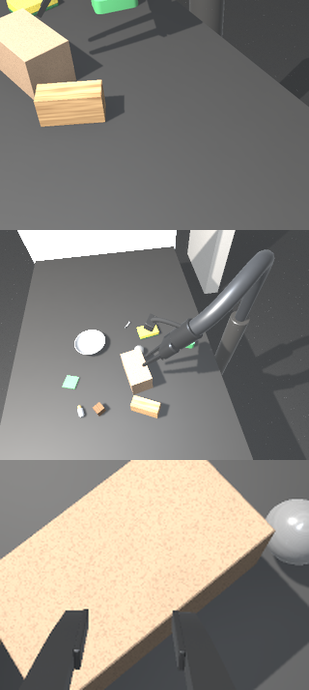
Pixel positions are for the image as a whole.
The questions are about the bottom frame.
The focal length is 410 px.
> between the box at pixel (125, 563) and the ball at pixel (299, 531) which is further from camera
That would be the ball.
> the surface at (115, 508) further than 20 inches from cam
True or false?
false
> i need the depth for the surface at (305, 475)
29.4 centimeters from the camera.
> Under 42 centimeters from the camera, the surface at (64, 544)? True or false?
true
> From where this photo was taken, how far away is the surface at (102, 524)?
Maybe 21.6 centimeters.
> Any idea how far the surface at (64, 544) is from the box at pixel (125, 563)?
Just about 3.5 centimeters.
